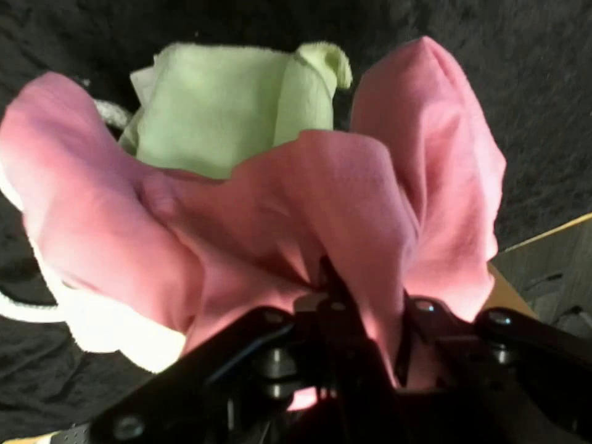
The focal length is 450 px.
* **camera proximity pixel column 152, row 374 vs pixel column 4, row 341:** Pixel column 4, row 341.
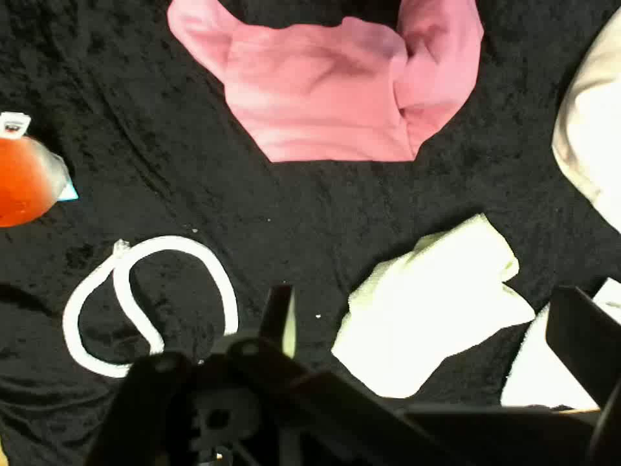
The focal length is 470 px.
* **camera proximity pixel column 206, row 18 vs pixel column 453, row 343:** Pixel column 206, row 18.
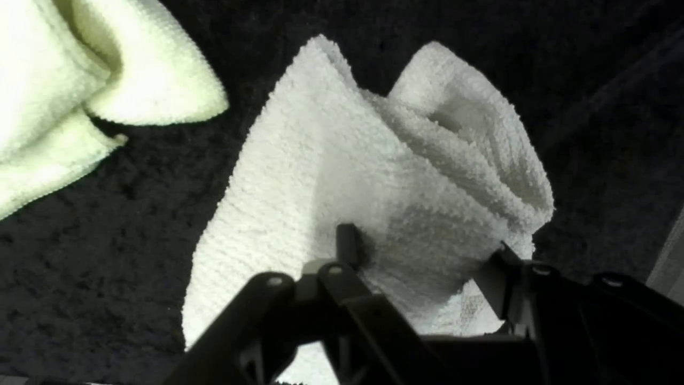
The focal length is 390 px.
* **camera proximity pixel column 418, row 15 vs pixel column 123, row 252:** Pixel column 418, row 15.
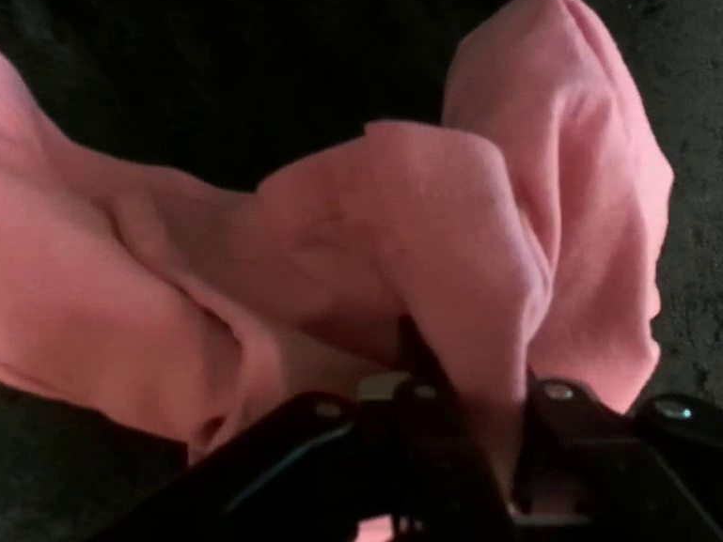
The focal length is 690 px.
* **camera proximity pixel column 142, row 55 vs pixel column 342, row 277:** Pixel column 342, row 277.
